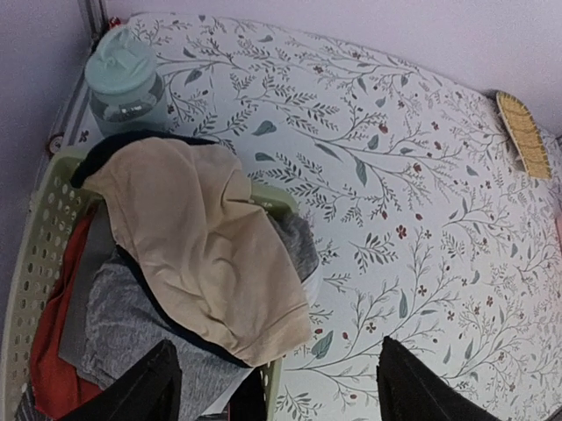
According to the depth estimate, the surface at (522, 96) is 51.6 centimetres from the camera.
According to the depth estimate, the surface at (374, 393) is 27.7 centimetres from the camera.
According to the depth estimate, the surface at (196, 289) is 20.2 centimetres from the camera.
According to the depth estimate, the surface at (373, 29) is 42.1 centimetres from the camera.
